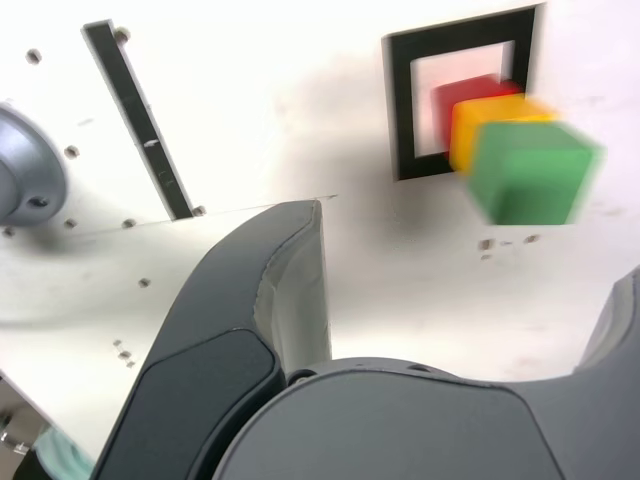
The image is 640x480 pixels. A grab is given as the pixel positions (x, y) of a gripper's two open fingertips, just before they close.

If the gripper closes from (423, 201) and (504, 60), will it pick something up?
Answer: No

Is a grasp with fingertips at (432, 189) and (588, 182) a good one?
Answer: Yes

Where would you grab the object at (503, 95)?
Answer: [[458, 202], [580, 126]]

